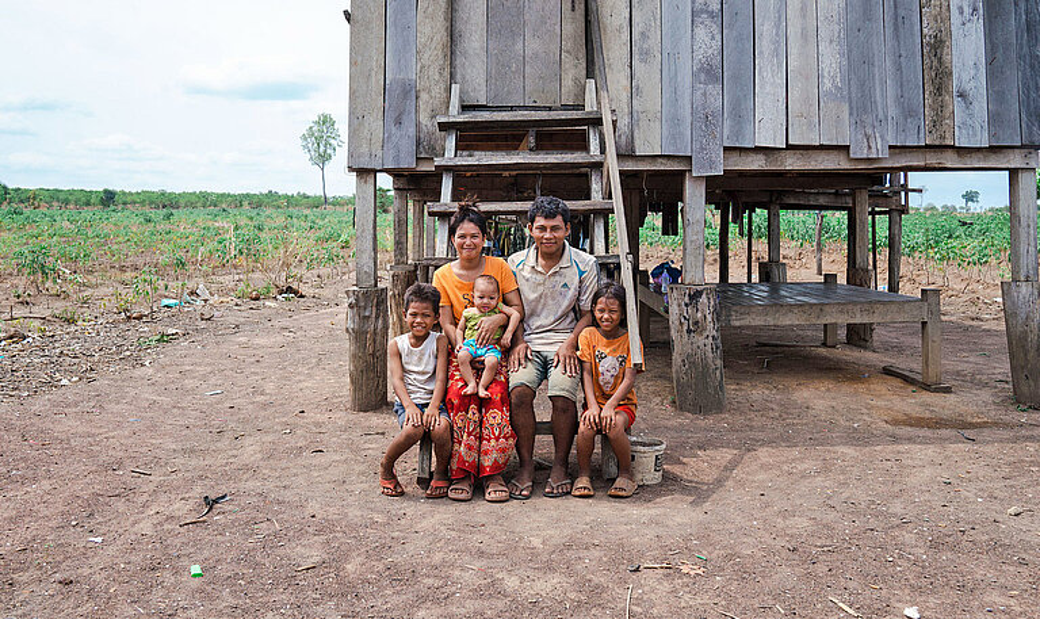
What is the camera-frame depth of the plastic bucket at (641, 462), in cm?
431.2
